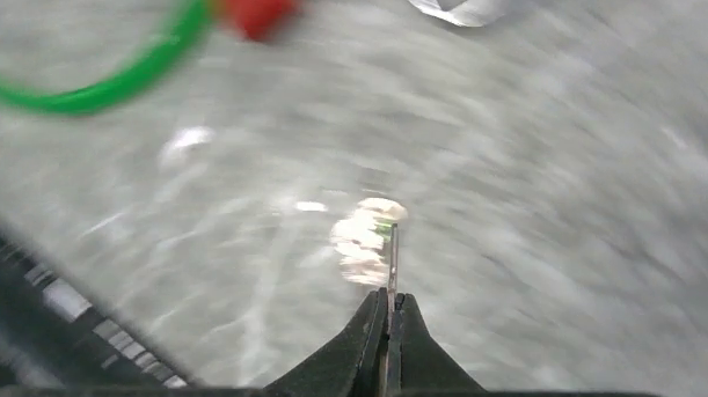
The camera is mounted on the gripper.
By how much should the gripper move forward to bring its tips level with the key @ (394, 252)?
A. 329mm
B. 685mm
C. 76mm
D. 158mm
C
